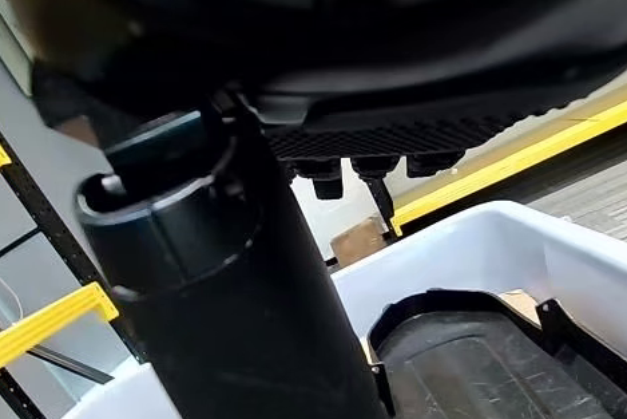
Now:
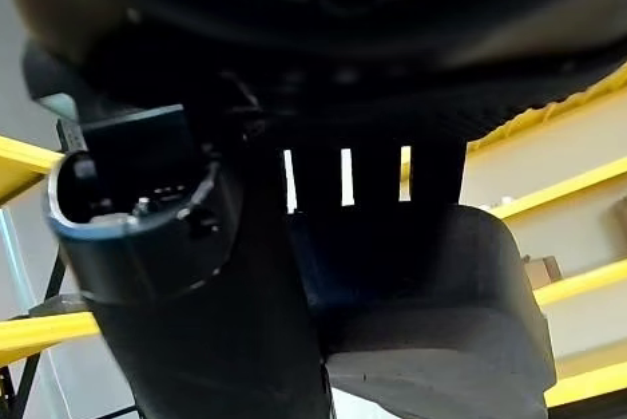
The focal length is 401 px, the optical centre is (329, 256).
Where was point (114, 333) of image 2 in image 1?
on the gripper
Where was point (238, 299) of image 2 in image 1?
on the gripper
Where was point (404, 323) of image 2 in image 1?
moved
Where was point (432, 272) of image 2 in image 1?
moved
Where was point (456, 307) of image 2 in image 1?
moved
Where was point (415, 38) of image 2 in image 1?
on the gripper
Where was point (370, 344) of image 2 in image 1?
moved
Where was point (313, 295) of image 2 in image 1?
moved
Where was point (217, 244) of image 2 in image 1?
on the gripper
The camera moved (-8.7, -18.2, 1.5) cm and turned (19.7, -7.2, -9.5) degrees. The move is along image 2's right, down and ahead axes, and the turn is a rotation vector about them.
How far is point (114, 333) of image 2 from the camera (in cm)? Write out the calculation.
Same point in image 1: it moves with the camera, so can't triangulate
Depth by eye ≈ 6.9 cm
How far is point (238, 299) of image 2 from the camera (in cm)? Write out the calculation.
Same point in image 1: it moves with the camera, so can't triangulate
Depth by eye ≈ 6.9 cm
